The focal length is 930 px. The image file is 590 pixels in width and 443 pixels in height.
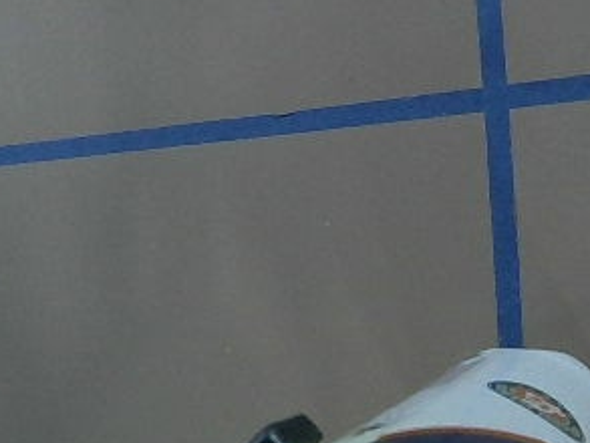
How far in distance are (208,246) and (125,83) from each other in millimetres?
91

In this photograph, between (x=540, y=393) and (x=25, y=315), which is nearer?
(x=540, y=393)

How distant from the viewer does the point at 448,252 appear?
1.256 ft

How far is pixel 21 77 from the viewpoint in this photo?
0.471 meters

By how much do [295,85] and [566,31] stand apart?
0.118 m

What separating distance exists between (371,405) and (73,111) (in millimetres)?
204

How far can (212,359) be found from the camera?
16.68 inches

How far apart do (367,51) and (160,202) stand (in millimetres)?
121

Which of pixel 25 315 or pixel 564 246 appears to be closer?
pixel 564 246

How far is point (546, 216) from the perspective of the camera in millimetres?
368

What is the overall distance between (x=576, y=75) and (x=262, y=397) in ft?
0.627

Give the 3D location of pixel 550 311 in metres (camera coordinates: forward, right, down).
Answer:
(0.366, 0.101, 0.035)

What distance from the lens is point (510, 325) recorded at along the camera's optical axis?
1.221ft

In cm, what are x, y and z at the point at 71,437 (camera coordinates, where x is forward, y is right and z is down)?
(45.1, -10.8, 10.5)

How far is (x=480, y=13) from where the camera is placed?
38.1cm

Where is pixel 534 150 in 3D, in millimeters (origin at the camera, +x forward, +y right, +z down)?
(371, 96, -29)

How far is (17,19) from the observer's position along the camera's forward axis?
473 mm

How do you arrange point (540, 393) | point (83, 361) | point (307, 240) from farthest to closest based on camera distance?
point (83, 361), point (307, 240), point (540, 393)

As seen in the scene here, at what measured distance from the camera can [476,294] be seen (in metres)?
0.377

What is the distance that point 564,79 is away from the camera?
0.367m

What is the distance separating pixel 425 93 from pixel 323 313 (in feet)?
0.340

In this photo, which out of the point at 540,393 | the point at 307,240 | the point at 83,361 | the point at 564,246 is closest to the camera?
the point at 540,393

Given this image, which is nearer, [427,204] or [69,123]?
[427,204]
